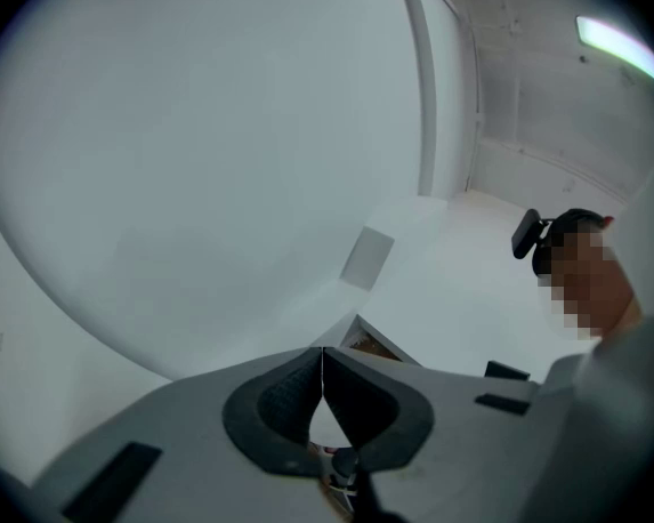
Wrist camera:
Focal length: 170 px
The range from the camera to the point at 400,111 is 499 mm.
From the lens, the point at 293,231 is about 425 mm away.
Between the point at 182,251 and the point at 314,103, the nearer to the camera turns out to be the point at 182,251.
